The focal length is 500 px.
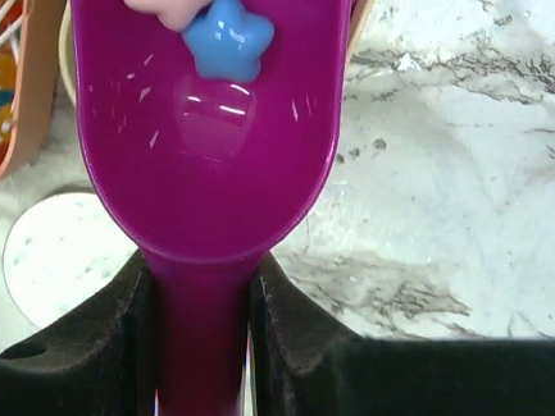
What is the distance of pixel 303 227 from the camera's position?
24.7cm

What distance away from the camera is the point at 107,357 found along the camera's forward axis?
0.069 metres

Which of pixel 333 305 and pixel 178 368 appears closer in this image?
pixel 178 368

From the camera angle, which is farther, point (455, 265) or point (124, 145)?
point (455, 265)

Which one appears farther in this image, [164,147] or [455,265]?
[455,265]

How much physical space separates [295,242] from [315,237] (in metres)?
0.010

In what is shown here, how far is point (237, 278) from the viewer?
11.5 centimetres

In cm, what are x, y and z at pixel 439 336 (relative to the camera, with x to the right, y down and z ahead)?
(8.3, 6.6, 27.1)

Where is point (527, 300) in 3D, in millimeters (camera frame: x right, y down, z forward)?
(125, 46, 266)

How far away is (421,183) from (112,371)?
0.198 meters

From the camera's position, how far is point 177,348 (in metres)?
0.115

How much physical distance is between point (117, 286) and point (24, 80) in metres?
0.114

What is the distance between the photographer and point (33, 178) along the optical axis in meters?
0.232

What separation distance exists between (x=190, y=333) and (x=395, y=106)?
15.6cm

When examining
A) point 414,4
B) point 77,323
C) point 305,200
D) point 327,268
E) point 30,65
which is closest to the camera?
point 77,323

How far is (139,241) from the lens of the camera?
0.109 metres

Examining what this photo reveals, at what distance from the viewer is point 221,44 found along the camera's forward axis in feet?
0.370

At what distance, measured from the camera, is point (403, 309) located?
0.264m

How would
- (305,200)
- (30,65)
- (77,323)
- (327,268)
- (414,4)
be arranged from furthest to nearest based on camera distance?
(327,268) → (414,4) → (30,65) → (305,200) → (77,323)

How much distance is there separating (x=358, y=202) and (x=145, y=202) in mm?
147

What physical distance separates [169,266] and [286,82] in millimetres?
50

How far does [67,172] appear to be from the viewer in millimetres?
231

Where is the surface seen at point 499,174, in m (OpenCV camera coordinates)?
(0.103, -0.016, 0.243)
